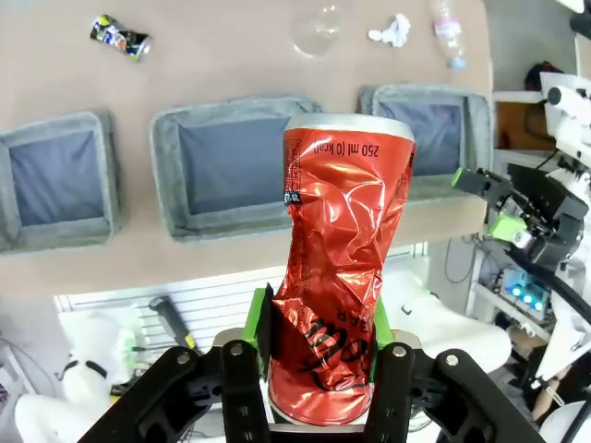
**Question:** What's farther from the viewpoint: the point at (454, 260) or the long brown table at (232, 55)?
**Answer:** point at (454, 260)

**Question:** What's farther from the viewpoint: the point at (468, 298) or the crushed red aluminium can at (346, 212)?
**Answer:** point at (468, 298)

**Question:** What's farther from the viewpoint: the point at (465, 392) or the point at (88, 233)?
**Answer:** point at (88, 233)

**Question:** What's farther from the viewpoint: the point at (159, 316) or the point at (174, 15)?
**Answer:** point at (159, 316)

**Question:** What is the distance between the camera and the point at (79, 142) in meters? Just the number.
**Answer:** 0.499

